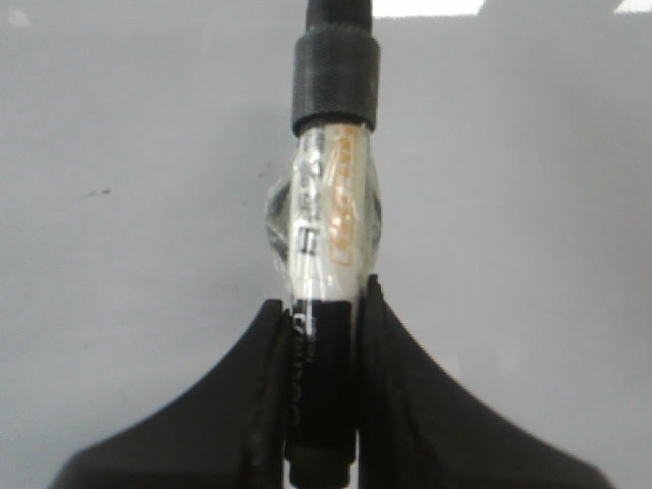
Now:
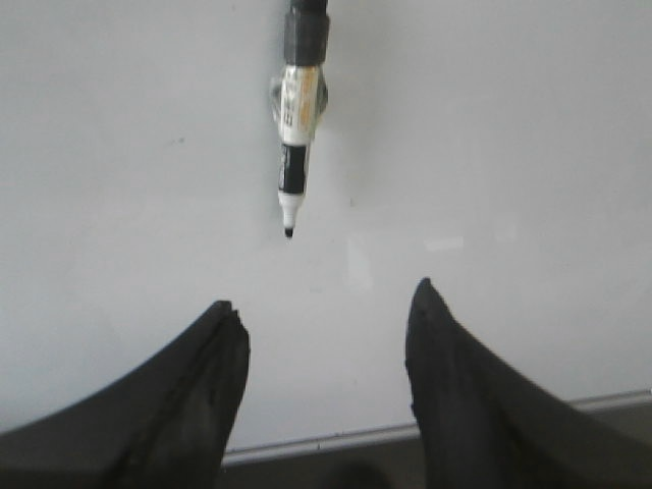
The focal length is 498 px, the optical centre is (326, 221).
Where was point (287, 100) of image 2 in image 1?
moved
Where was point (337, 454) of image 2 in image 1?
out of view
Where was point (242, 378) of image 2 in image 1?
on the gripper
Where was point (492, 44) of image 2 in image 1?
[550, 103]
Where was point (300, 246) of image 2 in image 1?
hidden
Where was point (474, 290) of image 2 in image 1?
hidden
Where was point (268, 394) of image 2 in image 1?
out of view
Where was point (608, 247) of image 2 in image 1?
out of view
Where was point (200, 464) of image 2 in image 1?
on the gripper
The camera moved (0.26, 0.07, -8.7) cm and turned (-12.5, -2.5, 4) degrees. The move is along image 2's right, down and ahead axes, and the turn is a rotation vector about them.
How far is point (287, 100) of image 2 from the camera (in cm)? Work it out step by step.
Match in image 1: it moved, so can't triangulate
Estimated depth ≈ 24.1 cm
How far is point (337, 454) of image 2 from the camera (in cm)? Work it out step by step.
Match in image 1: out of view, so can't triangulate
Estimated depth ≈ 41.3 cm
